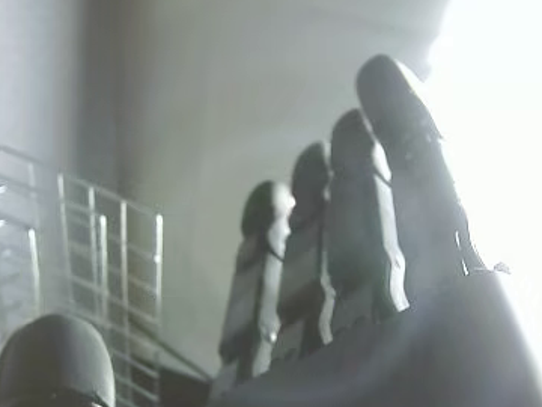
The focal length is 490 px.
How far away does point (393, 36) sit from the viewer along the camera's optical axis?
0.42 meters

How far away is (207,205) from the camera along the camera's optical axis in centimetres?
52.8

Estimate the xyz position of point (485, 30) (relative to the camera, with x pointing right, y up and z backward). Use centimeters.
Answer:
(17.2, 13.7, -40.5)

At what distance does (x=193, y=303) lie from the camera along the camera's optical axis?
0.59m

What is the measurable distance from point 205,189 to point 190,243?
0.07 metres

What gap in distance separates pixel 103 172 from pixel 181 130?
0.09 m

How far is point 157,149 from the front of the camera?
0.51 m

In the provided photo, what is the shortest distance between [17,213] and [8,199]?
0.051 ft

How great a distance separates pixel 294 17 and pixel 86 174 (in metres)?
0.24

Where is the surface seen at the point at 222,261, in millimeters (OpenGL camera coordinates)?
(-56, -66, -554)

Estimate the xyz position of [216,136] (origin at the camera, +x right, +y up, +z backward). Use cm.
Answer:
(-5.4, 6.5, -49.3)

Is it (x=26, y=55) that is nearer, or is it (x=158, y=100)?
(x=26, y=55)

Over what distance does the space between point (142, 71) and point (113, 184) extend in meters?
0.12

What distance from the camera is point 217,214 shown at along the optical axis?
20.82 inches

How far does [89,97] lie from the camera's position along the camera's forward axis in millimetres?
451

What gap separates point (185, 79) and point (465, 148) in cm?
26.5

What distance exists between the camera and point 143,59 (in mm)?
482

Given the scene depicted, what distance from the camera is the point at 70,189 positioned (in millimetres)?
450

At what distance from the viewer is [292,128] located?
1.545ft
